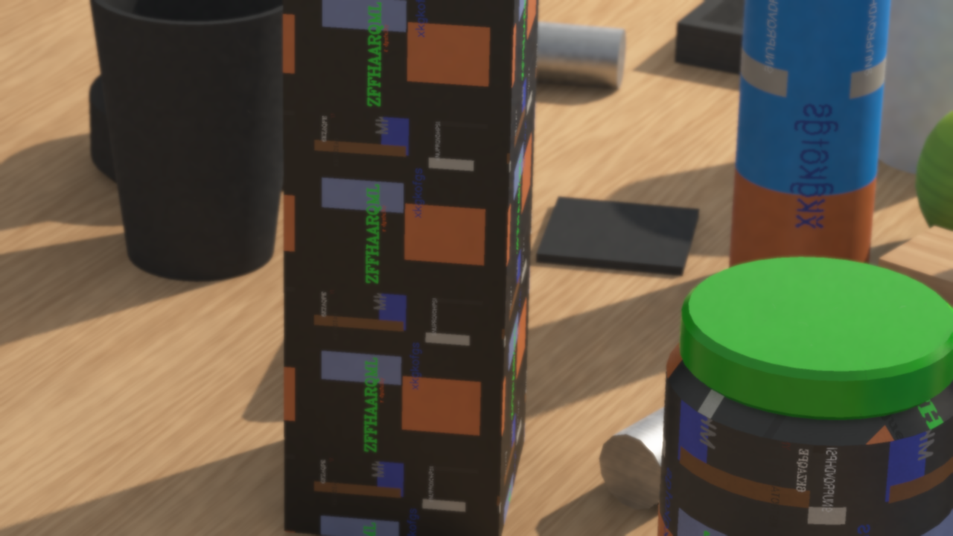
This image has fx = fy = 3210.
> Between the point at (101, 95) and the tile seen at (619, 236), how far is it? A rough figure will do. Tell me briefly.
Somewhere around 22 centimetres.
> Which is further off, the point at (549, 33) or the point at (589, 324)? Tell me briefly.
The point at (549, 33) is further away.
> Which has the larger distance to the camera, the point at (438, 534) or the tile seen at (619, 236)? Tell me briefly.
The tile seen at (619, 236) is more distant.
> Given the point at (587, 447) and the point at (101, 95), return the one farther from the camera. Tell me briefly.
The point at (101, 95) is further.
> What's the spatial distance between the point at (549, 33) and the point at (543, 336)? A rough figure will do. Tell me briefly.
Roughly 25 centimetres.
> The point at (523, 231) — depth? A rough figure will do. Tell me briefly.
It's 104 centimetres away.
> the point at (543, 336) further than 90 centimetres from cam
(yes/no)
Yes
